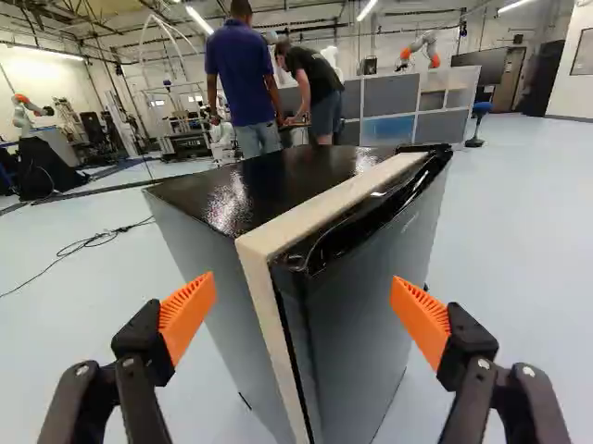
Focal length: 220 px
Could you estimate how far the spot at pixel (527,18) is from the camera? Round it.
Roughly 5.5 metres.

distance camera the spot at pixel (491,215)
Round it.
Roughly 1.7 metres.

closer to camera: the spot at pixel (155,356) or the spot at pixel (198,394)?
The spot at pixel (155,356).

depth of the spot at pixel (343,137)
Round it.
Roughly 3.5 metres.

